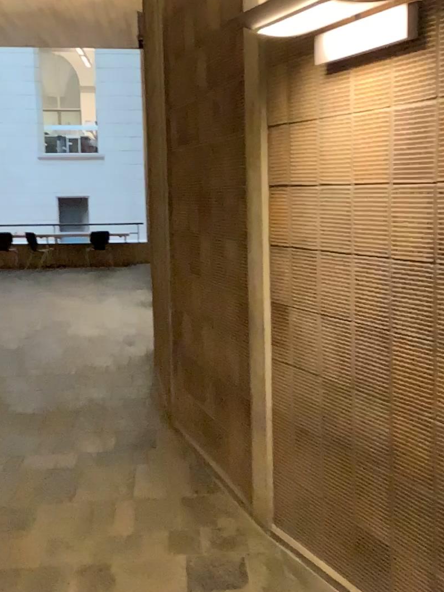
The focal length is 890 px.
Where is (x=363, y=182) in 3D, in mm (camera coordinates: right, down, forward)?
(496, -401, 3106)

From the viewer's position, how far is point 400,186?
2886mm

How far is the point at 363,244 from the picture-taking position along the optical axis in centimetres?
313

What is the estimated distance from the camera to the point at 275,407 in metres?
3.95

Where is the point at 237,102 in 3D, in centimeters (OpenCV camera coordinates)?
(7, -90, 415)

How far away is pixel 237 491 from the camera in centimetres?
452

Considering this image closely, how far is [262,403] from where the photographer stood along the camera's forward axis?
4.09 m

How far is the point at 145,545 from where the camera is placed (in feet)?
12.8

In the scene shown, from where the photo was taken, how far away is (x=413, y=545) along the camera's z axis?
2958mm

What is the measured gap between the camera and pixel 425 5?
2.69 metres

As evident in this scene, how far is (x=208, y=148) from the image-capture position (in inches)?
181

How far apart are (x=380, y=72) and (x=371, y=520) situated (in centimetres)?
158

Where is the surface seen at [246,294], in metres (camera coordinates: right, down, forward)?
(0.11, -0.01, 4.24)
